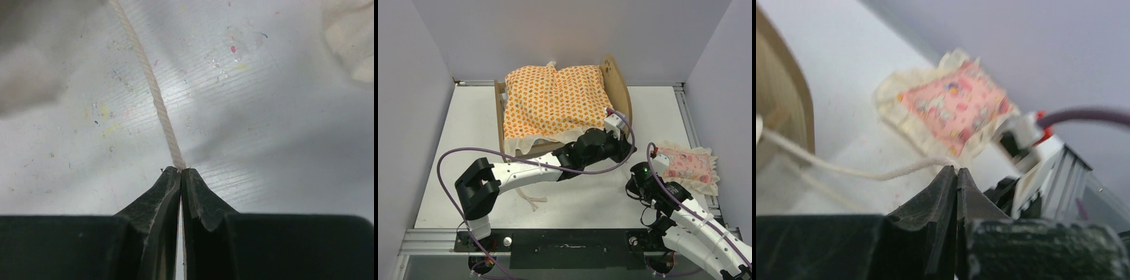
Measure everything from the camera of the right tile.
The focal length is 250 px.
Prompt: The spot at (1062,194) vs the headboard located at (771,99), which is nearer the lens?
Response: The headboard located at (771,99) is nearer the lens.

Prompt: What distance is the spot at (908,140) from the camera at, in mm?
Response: 423 mm or so.

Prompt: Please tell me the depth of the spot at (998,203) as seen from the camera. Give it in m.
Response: 0.196 m from the camera.

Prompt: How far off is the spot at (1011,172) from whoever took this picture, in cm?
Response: About 47.4 cm.

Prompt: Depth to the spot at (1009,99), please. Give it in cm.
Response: About 57.0 cm from the camera.

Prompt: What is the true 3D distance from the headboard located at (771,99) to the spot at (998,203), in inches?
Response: Around 8.4 in, point to point.

